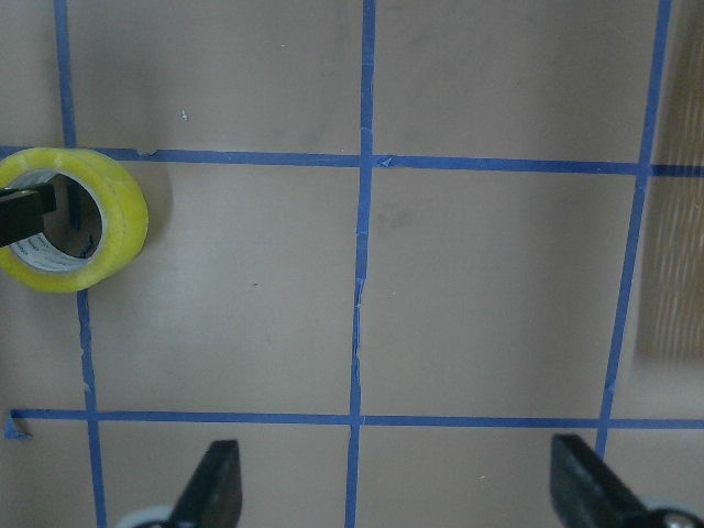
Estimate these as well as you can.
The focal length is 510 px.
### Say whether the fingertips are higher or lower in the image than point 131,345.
lower

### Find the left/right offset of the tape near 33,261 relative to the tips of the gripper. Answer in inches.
10.5 inches left

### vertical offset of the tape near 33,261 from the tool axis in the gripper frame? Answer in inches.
1.4 inches up

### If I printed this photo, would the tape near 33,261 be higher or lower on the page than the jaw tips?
higher

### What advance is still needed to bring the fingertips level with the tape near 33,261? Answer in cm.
approximately 24.3 centimeters

